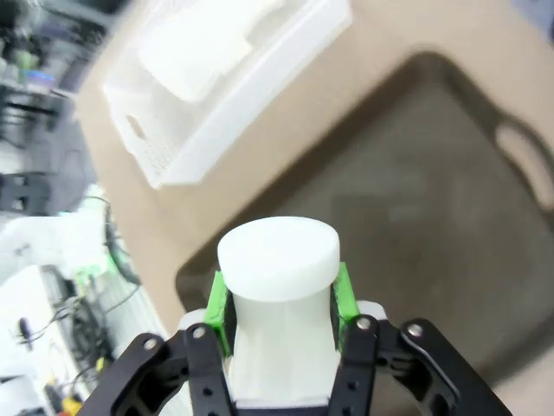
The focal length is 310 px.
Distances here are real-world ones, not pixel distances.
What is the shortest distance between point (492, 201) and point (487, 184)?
1.6cm

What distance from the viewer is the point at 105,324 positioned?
2.248 feet

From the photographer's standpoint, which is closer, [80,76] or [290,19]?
[290,19]

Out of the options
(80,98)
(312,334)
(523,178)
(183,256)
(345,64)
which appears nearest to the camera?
(312,334)

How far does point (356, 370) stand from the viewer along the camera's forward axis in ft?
0.271

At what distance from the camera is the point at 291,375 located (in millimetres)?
131

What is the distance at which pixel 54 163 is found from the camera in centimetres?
200.5

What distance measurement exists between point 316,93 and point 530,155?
0.219 meters

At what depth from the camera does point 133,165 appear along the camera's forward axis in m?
0.433

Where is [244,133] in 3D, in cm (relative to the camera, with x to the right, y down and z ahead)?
(-3.8, -9.3, 34.4)

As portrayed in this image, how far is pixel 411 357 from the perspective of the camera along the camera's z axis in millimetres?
90

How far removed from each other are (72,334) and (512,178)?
1.032 meters

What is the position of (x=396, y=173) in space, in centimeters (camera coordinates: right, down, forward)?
(10.8, -3.9, 27.0)

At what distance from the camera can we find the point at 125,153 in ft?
1.453

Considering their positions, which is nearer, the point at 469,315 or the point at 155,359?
the point at 155,359

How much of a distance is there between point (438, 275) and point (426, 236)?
3.7 centimetres

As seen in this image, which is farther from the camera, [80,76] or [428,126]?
[80,76]

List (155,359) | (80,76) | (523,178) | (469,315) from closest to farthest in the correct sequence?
1. (155,359)
2. (523,178)
3. (469,315)
4. (80,76)

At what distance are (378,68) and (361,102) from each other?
0.057 meters

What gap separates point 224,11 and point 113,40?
0.961ft

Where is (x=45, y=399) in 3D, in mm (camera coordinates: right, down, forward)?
(-849, 670, 765)

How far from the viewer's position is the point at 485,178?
0.234 meters

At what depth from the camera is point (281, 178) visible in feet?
0.983
